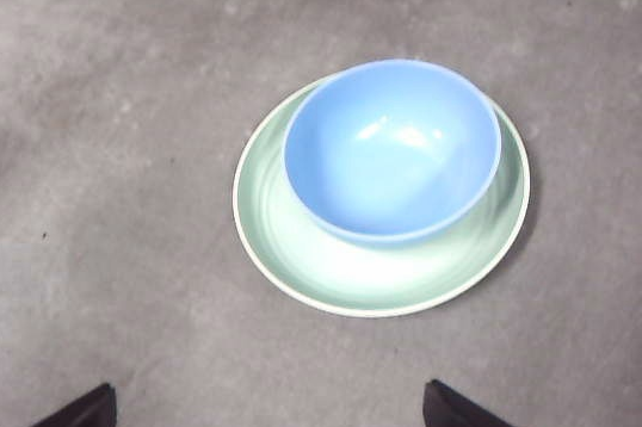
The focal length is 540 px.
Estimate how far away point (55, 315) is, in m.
0.411
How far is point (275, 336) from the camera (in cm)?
36.8
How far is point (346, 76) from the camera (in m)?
0.379
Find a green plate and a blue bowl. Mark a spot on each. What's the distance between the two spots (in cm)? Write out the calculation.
Green plate: pixel (338, 277), depth ≈ 37.1 cm
Blue bowl: pixel (394, 143), depth ≈ 40.5 cm
Gap in the image plane ≈ 11.0 cm
Depth gap = 40.5 − 37.1 = 3.4 cm
Straight-line distance = √(gap in the image plane² + depth gap²) = √(11.0² + 3.4²) = 11.5 cm
